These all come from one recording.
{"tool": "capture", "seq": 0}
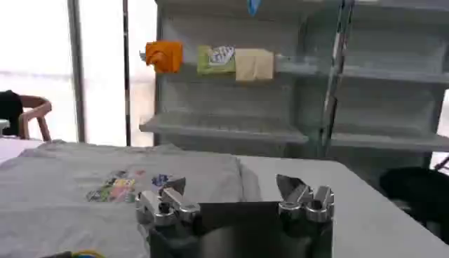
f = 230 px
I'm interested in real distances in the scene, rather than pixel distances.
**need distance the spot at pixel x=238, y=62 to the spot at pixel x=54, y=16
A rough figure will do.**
156 cm

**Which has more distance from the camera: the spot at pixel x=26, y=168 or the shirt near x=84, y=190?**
The spot at pixel x=26, y=168

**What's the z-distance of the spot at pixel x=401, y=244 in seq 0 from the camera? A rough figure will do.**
36 cm

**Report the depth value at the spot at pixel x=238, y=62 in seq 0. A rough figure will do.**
114 cm

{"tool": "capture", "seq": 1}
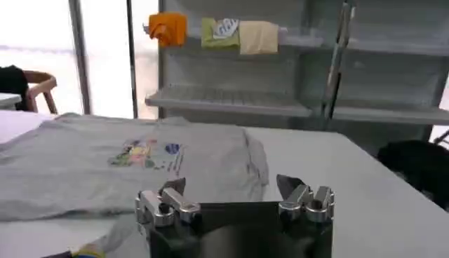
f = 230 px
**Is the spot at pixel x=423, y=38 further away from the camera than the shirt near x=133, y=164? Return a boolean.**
True

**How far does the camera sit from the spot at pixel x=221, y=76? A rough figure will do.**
157 cm

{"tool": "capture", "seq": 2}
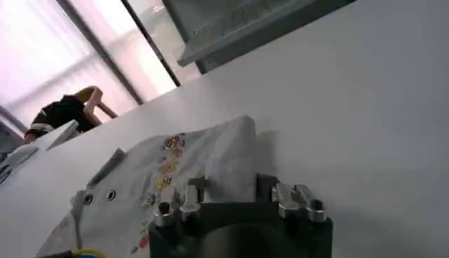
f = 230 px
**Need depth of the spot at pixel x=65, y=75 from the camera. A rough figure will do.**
190 cm

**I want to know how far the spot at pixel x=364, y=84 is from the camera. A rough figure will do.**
28 cm

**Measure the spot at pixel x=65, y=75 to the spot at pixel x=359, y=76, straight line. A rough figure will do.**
223 cm

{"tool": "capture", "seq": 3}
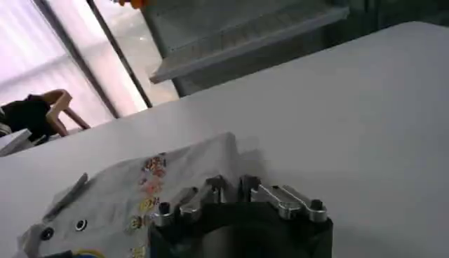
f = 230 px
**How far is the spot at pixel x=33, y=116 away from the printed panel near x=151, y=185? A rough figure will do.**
187 cm

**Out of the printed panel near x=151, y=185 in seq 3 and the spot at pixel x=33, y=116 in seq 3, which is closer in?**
The printed panel near x=151, y=185 in seq 3

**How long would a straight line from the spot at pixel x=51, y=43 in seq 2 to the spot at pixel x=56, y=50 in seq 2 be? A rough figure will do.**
6 cm

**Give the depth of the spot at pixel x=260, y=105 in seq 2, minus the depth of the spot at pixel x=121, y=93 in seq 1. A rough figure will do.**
-150 cm

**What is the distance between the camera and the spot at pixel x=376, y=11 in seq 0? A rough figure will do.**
123 cm

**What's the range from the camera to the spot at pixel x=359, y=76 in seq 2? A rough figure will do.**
29 cm

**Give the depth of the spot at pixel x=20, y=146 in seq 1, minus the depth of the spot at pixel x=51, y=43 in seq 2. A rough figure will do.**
-124 cm

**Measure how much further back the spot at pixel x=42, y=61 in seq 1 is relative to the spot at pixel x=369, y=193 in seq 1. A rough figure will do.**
141 cm

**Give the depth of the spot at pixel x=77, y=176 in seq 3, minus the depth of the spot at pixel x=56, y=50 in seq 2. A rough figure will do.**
-135 cm

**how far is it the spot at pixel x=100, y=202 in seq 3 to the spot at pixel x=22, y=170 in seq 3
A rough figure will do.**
42 cm

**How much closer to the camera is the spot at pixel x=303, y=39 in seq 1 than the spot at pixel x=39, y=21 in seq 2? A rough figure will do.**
49 cm

